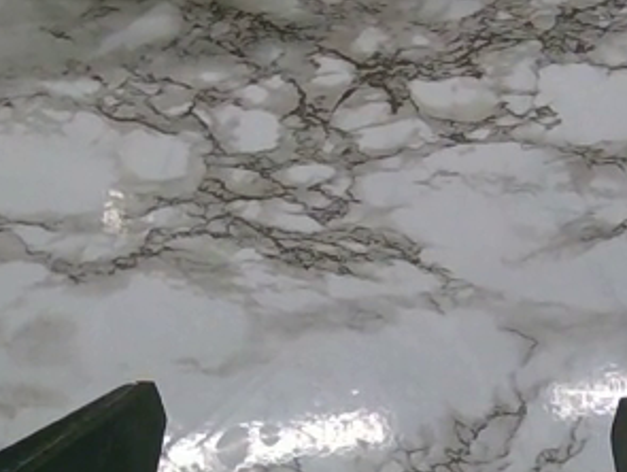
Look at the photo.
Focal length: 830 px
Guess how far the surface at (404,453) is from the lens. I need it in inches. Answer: 12.9in
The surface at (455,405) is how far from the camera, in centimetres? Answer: 33.3cm
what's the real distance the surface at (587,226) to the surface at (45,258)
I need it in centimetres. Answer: 23.3cm
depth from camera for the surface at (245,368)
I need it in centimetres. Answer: 34.6cm
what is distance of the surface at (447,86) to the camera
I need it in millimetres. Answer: 382mm
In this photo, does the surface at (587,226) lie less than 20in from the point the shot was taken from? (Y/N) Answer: Y
